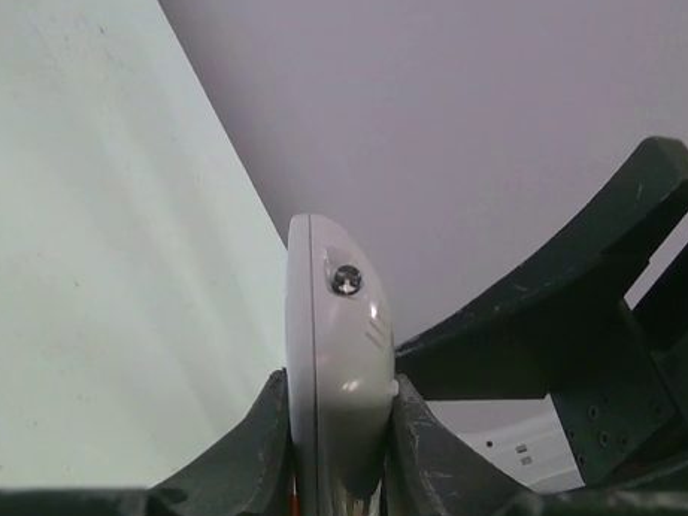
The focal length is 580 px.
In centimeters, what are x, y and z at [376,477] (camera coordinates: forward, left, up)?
(11.5, -0.7, -4.5)

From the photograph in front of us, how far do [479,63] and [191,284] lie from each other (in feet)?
1.521

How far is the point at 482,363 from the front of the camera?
18.5cm

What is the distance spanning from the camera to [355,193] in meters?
0.834

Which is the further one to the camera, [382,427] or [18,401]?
[18,401]

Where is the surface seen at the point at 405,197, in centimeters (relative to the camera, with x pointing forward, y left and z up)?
(81.5, -8.5, 8.3)

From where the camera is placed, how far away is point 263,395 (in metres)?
0.127

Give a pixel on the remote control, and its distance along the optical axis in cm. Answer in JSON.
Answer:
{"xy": [341, 373], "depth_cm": 10.3}

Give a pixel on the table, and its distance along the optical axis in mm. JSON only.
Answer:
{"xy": [35, 239], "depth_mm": 417}

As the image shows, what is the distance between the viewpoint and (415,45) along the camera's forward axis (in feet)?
2.560

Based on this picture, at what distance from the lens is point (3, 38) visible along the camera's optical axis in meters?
0.492

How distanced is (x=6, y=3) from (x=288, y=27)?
1.277ft

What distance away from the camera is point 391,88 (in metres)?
0.798

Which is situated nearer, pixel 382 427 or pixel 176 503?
pixel 176 503

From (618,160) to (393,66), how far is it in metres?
0.313

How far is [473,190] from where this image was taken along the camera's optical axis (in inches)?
30.90

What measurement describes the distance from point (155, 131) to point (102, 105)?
75mm

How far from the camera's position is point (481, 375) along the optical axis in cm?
18.8

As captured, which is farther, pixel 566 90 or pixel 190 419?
pixel 566 90
